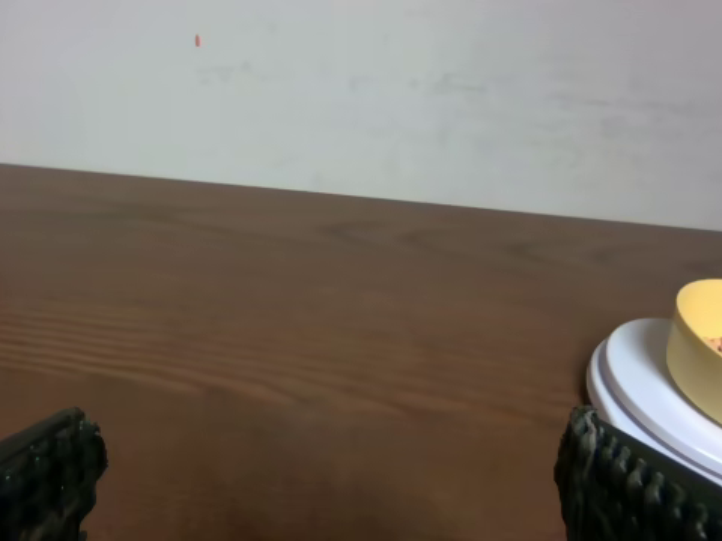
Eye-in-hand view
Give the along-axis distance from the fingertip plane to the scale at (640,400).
Approximately 15.1 cm.

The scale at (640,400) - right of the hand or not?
yes

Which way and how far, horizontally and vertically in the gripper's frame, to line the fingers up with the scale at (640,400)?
17.8 cm right, then 12.1 cm down.

